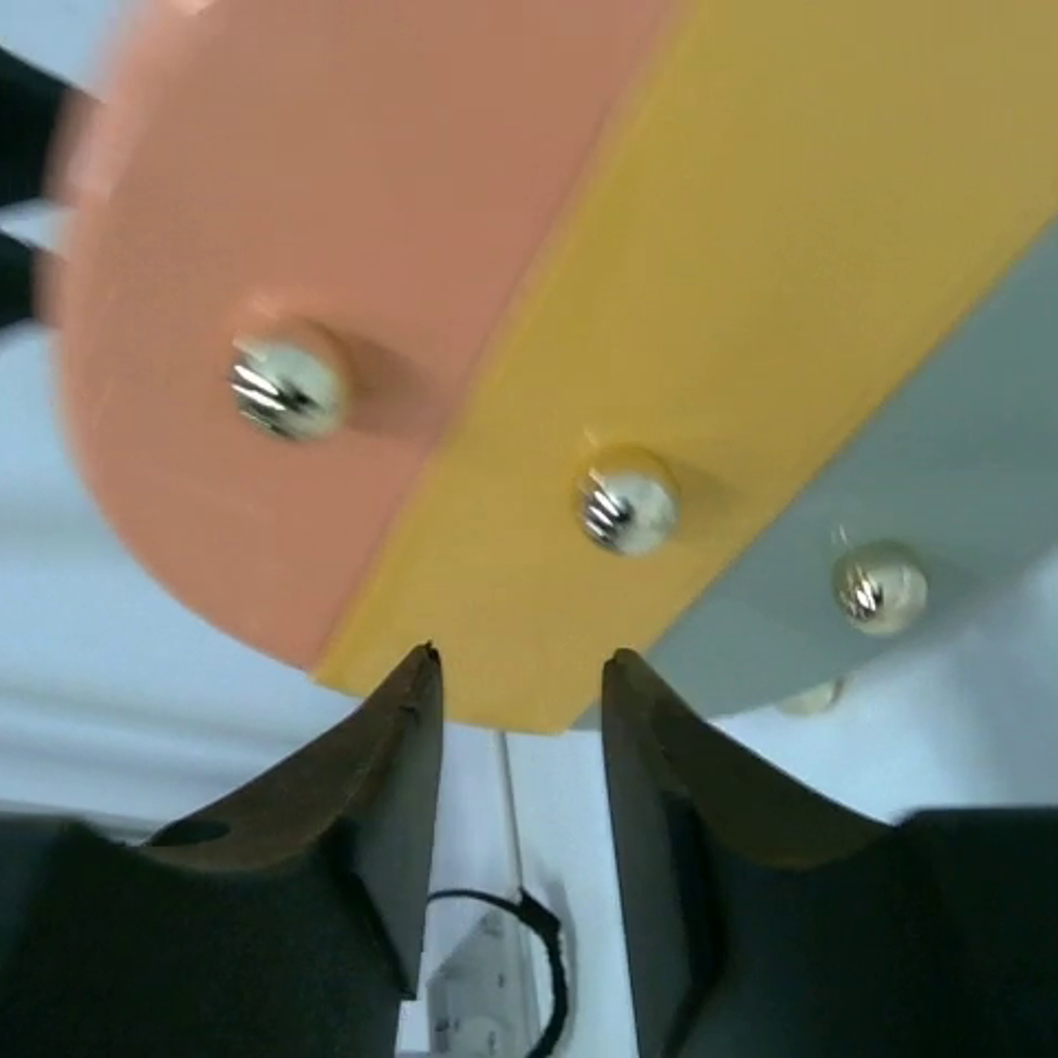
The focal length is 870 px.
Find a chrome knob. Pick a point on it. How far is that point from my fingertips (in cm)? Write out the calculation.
Where the fingertips would meet: at (522, 666), depth: about 14.9 cm
Chrome knob: at (882, 585), depth: about 20.6 cm
Ahead = object depth - fingertip depth = 20.6 - 14.9 = 5.7 cm
Right of the fingertips: about 8.5 cm
Down from the fingertips: about -1.1 cm
Distance = sqrt(ahead^2 + right^2 + down^2) = sqrt(5.7^2 + 8.5^2 + (-1.1)^2) = 10.3 cm
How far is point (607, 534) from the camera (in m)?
0.182
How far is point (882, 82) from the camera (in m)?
0.134
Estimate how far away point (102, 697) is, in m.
0.733
